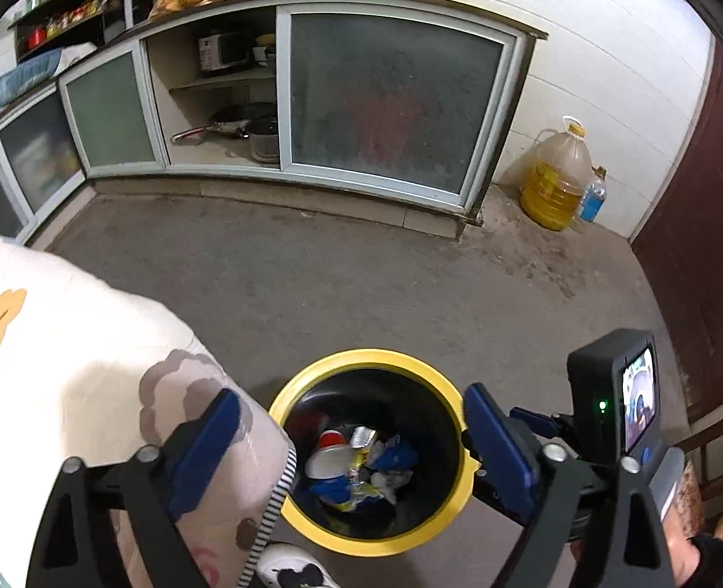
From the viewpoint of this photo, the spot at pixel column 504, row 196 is 127.9 cm away.
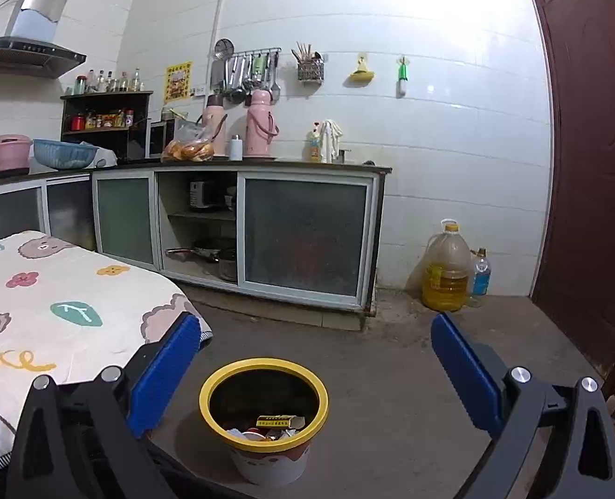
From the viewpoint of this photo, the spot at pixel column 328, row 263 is 126.7 cm away.
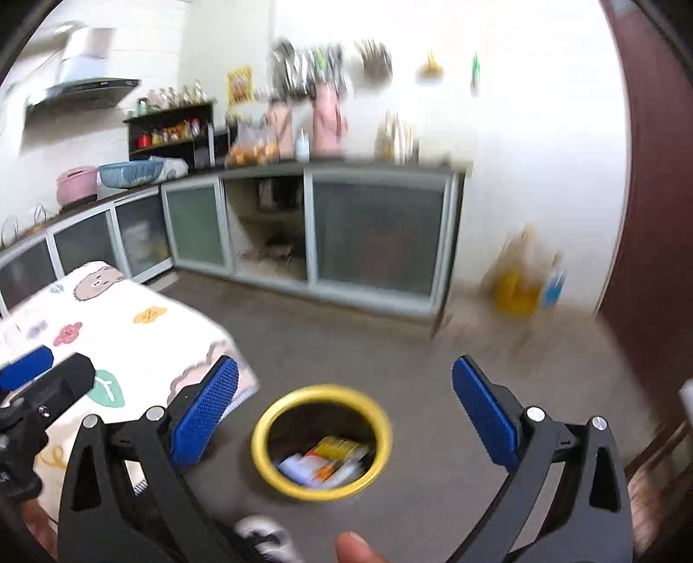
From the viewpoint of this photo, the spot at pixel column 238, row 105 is 156.5 cm away.
